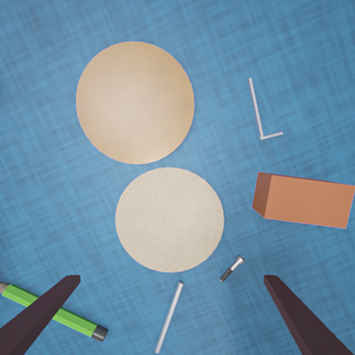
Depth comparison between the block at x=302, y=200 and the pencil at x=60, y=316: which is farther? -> the pencil
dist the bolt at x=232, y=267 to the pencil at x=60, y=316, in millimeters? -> 165 mm
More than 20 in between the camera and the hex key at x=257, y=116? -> nope
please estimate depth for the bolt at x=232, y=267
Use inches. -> 7.0 in
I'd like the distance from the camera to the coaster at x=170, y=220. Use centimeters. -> 17.7 cm
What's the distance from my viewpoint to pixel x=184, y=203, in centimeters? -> 17.5 cm
